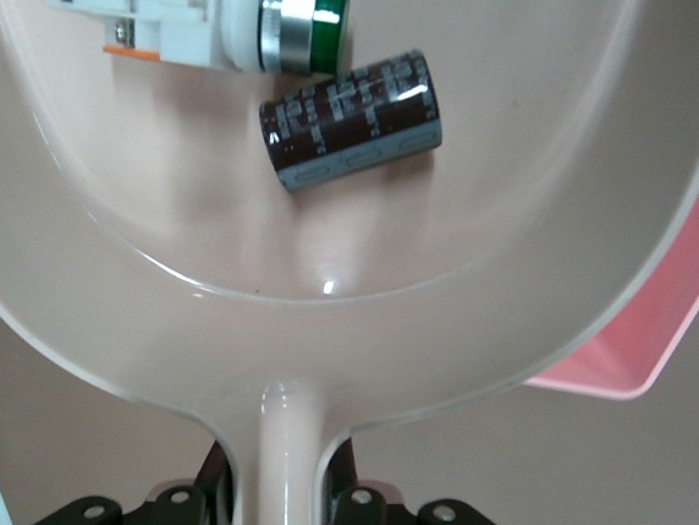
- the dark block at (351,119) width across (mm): 31
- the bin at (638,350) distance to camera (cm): 28.2
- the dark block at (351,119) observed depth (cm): 16.0
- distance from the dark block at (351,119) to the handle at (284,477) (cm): 11.6
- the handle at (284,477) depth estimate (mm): 130
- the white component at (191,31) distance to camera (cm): 14.7
